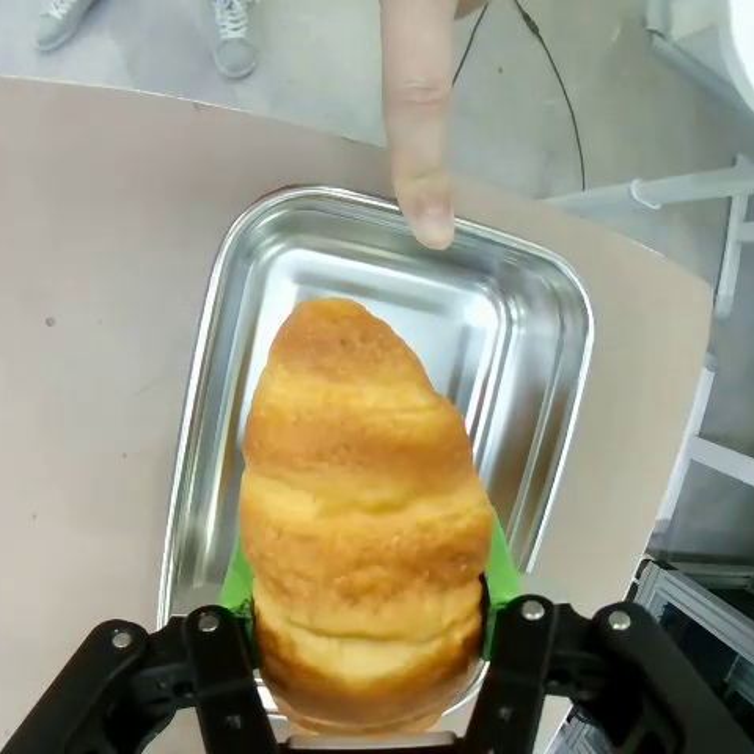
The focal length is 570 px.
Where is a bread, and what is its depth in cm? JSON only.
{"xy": [363, 501], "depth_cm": 10.3}
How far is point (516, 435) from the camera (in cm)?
21.5
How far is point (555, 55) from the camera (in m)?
1.101
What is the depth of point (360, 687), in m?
0.099
